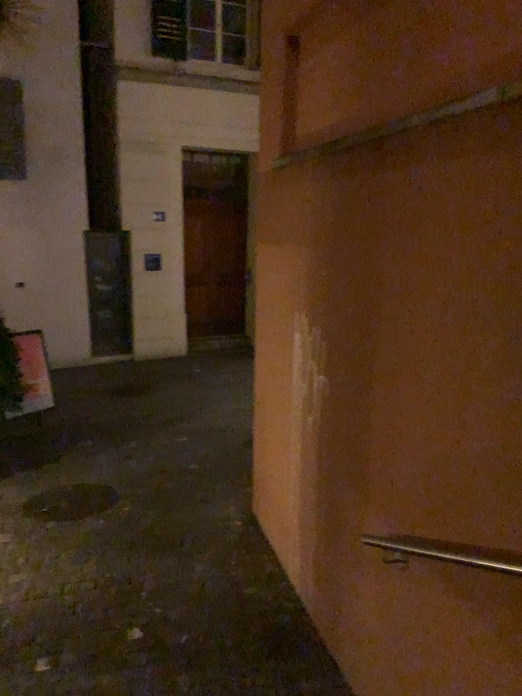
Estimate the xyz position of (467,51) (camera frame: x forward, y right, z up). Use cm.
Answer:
(185, 66, 92)

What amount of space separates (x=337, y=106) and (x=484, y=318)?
156 centimetres

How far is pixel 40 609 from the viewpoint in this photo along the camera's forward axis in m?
3.24

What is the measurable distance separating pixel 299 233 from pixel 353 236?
68cm

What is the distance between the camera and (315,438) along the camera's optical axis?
2938 millimetres

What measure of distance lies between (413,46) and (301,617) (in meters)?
2.83

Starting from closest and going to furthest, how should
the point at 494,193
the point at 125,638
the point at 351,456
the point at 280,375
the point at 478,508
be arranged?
the point at 494,193, the point at 478,508, the point at 351,456, the point at 125,638, the point at 280,375

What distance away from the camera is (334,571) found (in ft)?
9.08

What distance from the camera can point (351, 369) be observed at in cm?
254

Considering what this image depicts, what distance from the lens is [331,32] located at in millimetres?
2844

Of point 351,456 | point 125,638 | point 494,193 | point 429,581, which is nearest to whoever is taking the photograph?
point 494,193

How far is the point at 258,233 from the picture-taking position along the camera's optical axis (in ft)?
12.4

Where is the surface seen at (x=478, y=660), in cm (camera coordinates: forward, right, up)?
(173, 65, -96)

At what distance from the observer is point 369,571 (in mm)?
2416

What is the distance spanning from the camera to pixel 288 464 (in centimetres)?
341

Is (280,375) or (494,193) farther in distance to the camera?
(280,375)

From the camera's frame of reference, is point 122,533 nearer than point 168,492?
Yes

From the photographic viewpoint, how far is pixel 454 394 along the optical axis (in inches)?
71.1

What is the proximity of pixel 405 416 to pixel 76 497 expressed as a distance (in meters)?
3.33

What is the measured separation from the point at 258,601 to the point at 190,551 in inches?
26.6

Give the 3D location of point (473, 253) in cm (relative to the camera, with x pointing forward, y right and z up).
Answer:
(169, 62, 26)

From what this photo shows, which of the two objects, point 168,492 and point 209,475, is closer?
point 168,492

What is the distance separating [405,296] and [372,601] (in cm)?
128
